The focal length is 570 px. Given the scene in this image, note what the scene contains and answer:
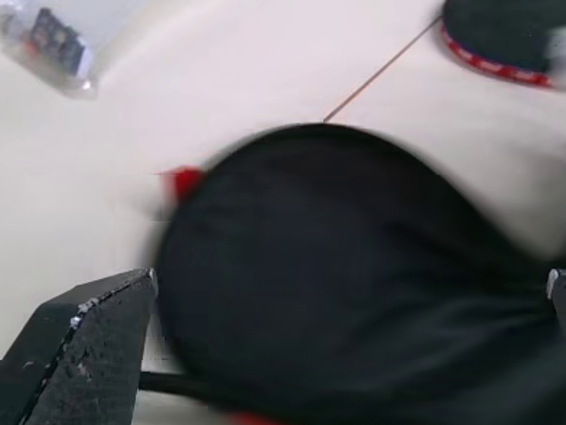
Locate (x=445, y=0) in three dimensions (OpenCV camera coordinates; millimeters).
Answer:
(135, -176, 478)

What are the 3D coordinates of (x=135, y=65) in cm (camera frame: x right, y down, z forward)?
(-11.3, -11.1, 44.4)

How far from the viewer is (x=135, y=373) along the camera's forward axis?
0.089 m

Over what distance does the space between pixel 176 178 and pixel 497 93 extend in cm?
22.4

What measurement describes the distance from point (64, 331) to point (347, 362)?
20.1 centimetres

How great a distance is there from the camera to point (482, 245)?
28.9 cm

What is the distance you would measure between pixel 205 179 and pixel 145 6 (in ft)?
0.759

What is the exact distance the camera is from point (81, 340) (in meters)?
0.072

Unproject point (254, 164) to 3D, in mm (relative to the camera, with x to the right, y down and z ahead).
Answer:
(-17, -28, 342)

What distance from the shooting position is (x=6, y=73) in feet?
1.489

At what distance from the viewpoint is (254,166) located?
1.117ft

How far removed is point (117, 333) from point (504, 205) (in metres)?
0.276

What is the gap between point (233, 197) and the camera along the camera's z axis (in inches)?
12.85

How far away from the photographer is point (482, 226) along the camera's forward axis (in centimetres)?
29.7

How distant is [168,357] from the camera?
0.864 feet

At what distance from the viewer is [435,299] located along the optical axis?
272mm
